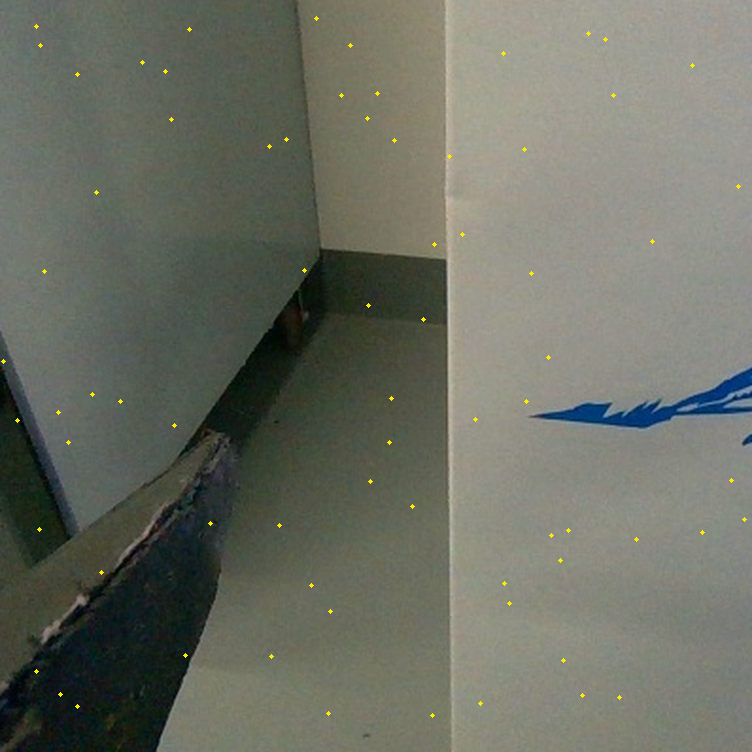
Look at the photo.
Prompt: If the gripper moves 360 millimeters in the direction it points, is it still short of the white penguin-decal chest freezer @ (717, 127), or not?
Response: No.

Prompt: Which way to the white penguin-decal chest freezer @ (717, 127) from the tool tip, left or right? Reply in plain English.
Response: The lateral correction needed for the white penguin-decal chest freezer @ (717, 127) is to the right.

